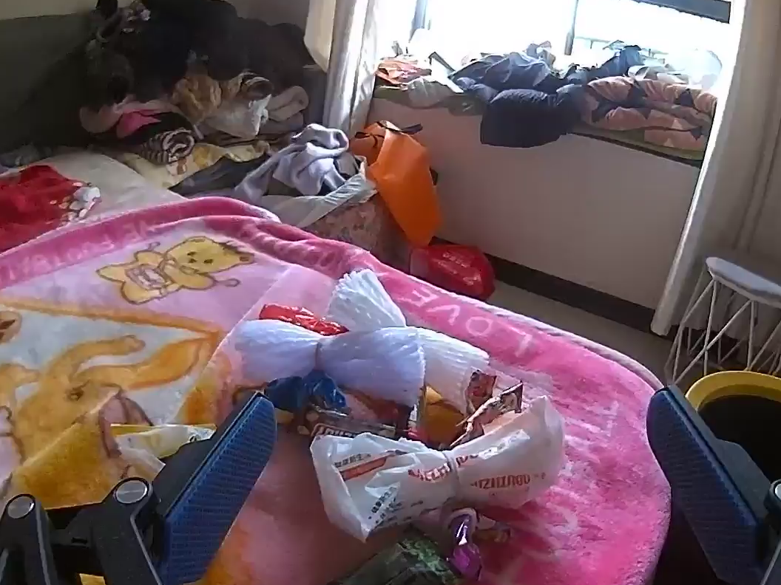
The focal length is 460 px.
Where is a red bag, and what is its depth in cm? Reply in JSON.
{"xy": [455, 265], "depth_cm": 165.2}
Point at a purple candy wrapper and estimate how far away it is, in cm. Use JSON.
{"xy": [466, 546], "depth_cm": 20.8}
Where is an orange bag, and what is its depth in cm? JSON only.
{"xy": [404, 173], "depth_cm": 157.9}
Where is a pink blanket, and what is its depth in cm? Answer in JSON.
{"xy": [550, 543], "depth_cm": 25.6}
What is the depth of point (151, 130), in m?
1.326
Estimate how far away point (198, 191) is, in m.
1.463
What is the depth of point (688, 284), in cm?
125.7
